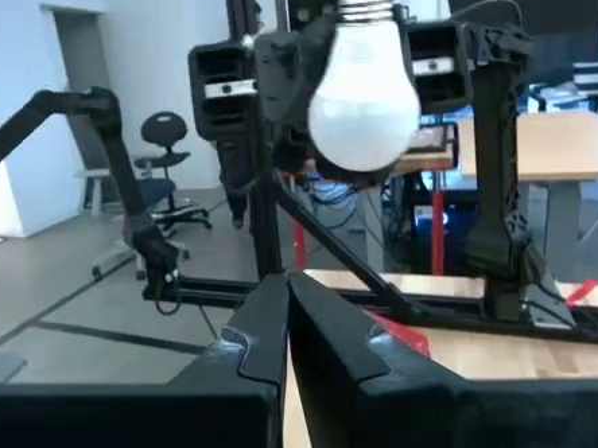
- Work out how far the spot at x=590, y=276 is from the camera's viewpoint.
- 2.32 metres.
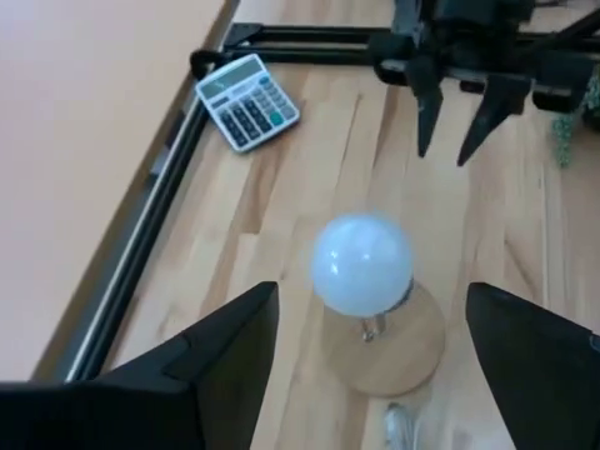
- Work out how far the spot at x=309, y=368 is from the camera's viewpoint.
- 0.48 metres.
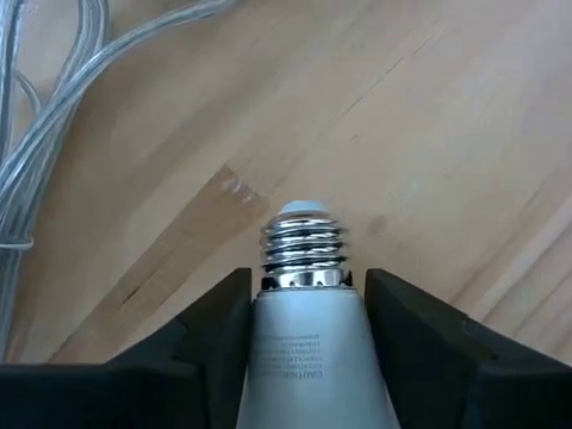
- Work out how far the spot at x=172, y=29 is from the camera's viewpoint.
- 0.11 metres.
